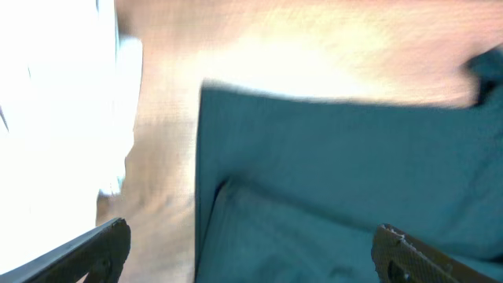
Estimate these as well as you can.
**Question:** Should the hand be moved left or right to match up with the fabric at 338,168?
**Answer:** Right.

**Question:** Estimate the camera's range to the fabric at 338,168. (Unit: inches) A rough figure will do. Don't use digits.
**Answer:** Thirteen inches.

